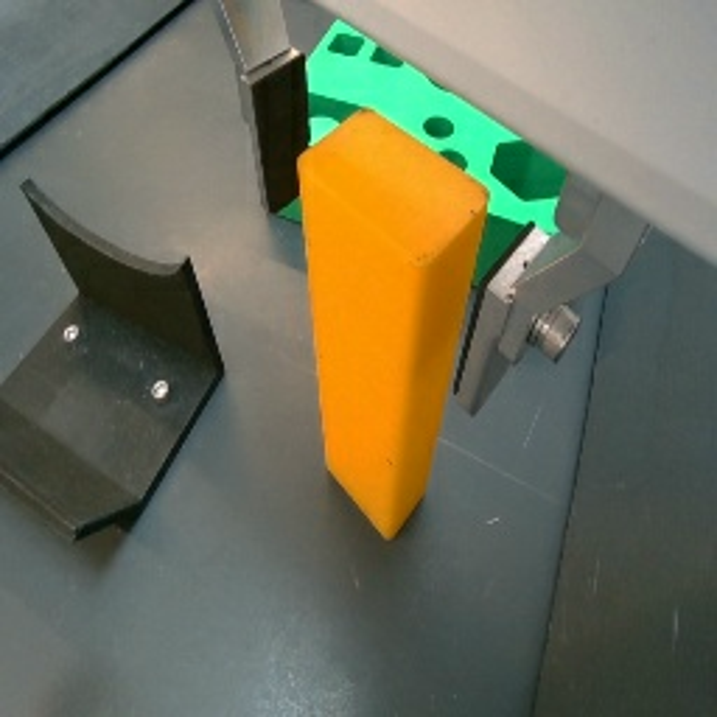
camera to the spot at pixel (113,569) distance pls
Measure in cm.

22.5

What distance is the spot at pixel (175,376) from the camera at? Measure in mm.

270

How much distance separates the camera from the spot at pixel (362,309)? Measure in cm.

13.9

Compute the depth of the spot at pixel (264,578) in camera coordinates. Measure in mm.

222

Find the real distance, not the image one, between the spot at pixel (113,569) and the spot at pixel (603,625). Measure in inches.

9.2

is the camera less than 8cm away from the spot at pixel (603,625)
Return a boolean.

False

